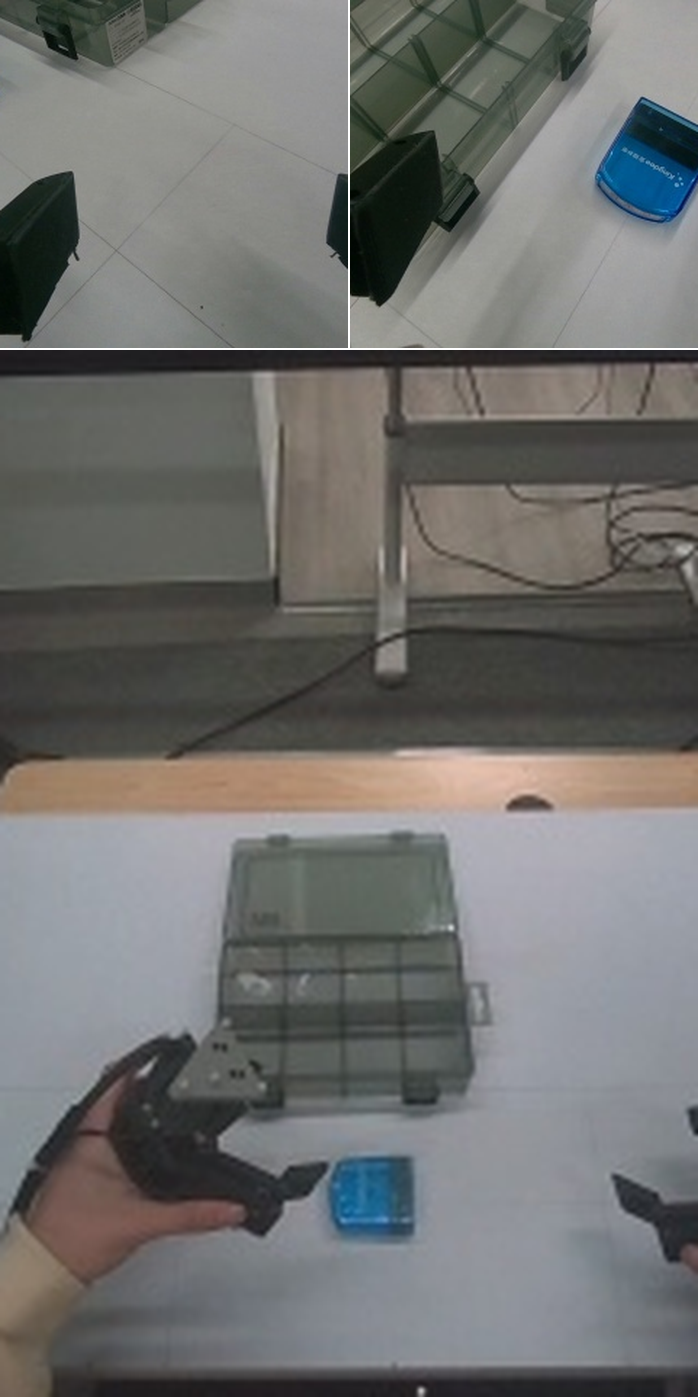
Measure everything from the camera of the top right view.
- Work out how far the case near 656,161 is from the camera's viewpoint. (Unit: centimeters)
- 16.0 centimeters.
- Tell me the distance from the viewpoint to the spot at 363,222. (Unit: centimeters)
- 6.6 centimeters.
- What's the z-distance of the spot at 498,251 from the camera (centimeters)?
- 16.8 centimeters.
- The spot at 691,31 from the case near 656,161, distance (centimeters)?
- 13.1 centimeters.
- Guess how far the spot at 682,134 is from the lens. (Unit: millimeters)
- 166 millimeters.
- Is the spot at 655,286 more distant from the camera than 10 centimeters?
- Yes.
